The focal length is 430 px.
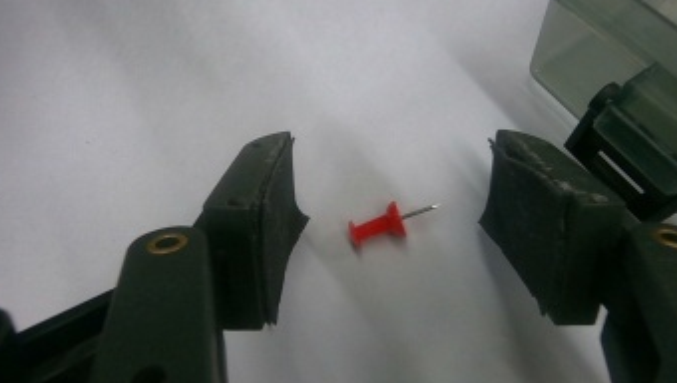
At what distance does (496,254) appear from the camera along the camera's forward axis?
0.334ft

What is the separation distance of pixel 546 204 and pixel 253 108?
0.088m

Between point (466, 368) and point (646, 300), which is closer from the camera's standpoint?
point (646, 300)

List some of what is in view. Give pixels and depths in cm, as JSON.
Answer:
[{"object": "white table", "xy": [140, 56], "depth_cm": 14.6}, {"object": "red pushpin", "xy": [379, 228], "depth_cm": 10.5}]

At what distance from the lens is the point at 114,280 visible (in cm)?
11.8

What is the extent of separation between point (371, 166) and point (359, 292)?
0.108 feet

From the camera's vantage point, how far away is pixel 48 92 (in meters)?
0.147

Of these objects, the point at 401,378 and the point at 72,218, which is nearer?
the point at 401,378

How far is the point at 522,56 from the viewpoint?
0.394ft

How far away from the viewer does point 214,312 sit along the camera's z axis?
2.29 inches

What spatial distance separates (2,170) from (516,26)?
163 mm

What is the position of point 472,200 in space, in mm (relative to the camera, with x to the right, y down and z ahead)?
(34, 2, 108)

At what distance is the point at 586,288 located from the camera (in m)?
0.070

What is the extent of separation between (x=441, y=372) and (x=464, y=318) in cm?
1.3

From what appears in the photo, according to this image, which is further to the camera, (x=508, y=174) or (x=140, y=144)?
(x=140, y=144)

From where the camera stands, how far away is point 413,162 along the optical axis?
114mm

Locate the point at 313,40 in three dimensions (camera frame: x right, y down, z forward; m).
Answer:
(-0.008, -0.047, 0.135)

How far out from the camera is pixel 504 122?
114 mm
